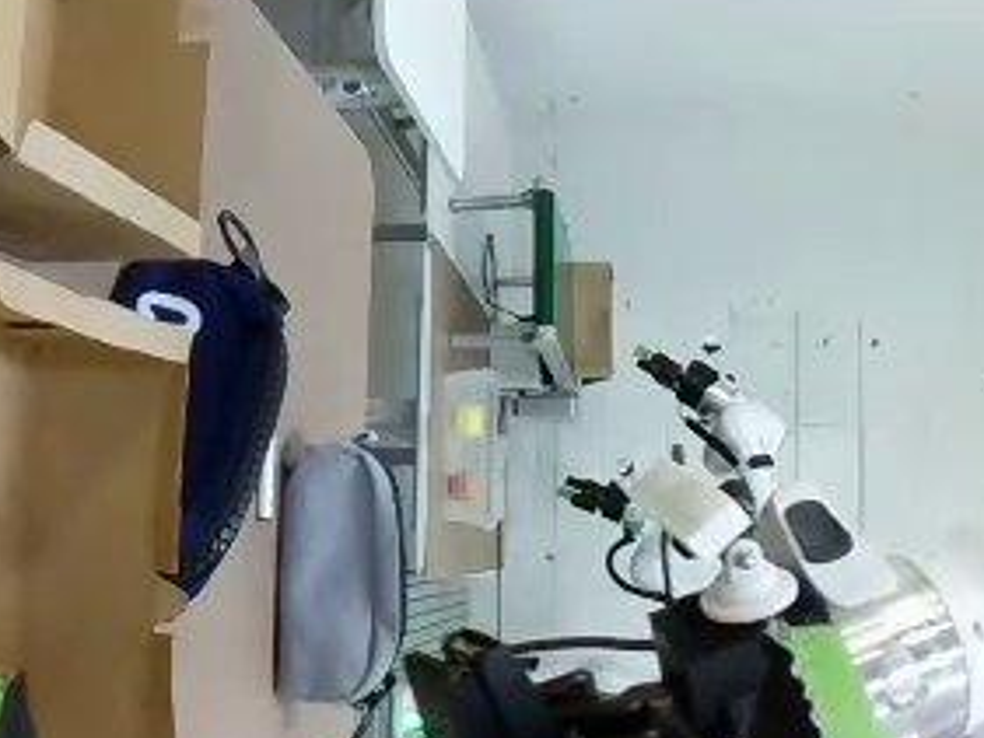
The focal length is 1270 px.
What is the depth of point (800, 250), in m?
3.470
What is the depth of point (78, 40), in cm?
61.3
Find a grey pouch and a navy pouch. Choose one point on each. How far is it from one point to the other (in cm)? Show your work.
Grey pouch: pixel (341, 592), depth ≈ 99.8 cm
Navy pouch: pixel (232, 302), depth ≈ 73.8 cm
Gap across the image ≈ 22.8 cm
Depth gap = 99.8 − 73.8 = 26.0 cm
Straight-line distance = √(gap across the image² + depth gap²) = √(22.8² + 26.0²) = 34.6 cm
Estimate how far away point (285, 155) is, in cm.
99.3
